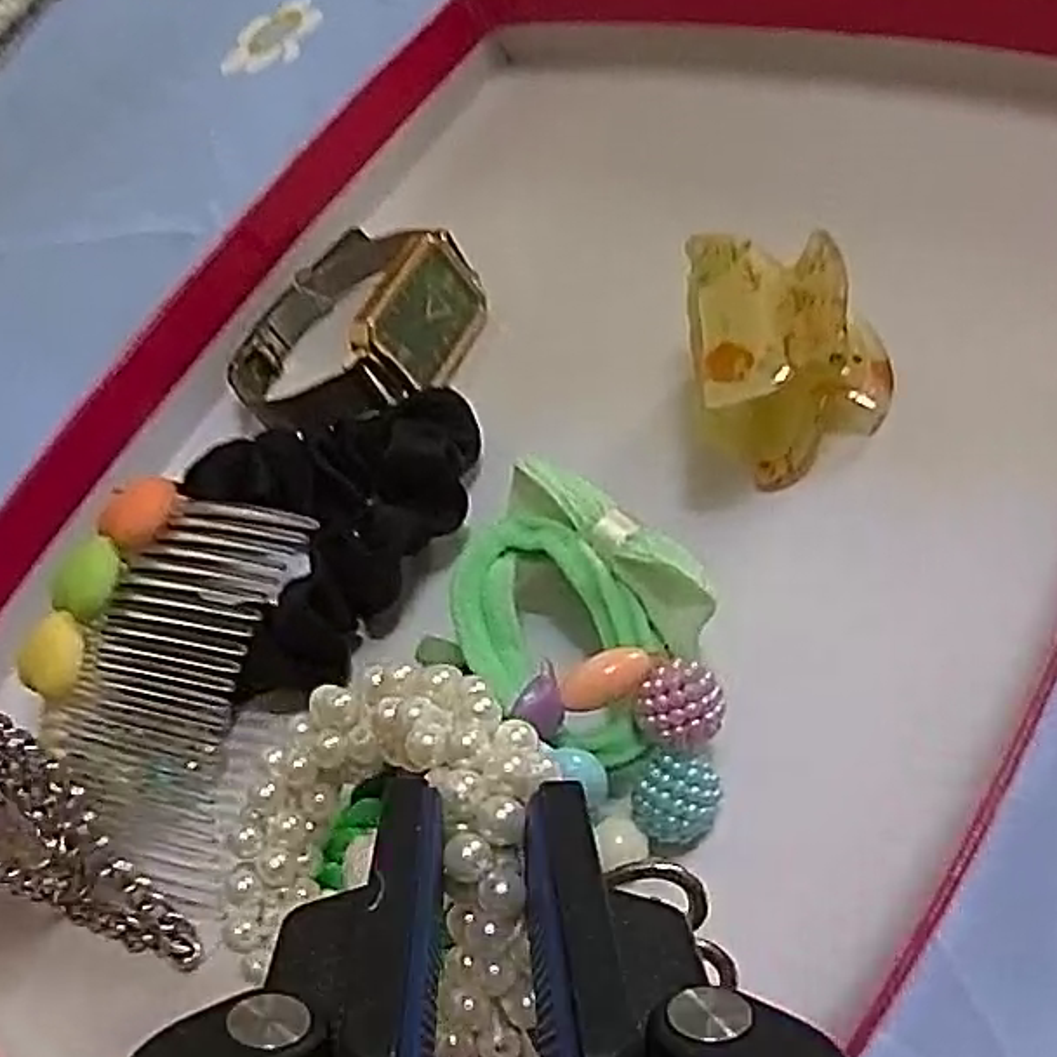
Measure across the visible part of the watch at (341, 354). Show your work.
Physical span ~ 5.6 cm
Endpoints: (269, 421), (458, 249)
Span in the image = sqrt((458 - 269)**2 + (421 - 249)**2) = 256 px
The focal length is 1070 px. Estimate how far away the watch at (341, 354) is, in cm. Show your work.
Distance = focal length * physical span / span in the image = 1070 * 5.6 / 256 = 23.4 cm
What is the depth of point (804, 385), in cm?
17.1
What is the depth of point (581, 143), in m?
0.26
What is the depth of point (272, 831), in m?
0.14
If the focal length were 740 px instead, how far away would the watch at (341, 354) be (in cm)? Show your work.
Distance = focal length * physical span / span in the image = 740 * 5.6 / 256 = 16.2 cm
